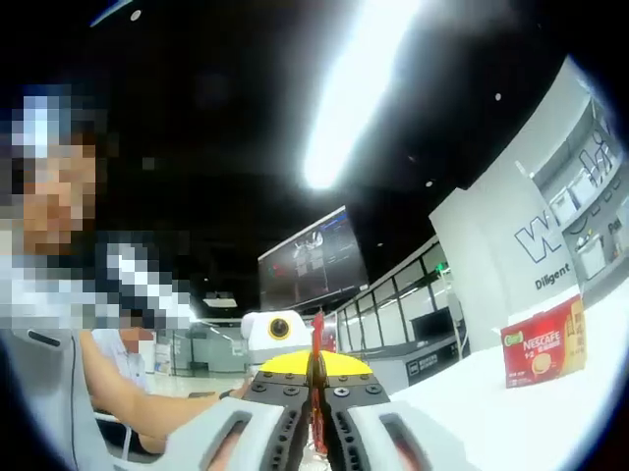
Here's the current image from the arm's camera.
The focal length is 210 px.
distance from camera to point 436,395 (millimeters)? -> 456
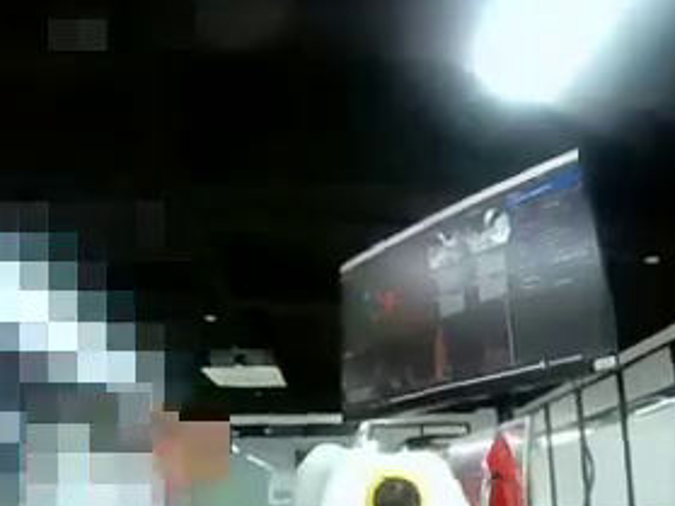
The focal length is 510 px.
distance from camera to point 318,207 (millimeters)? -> 3015
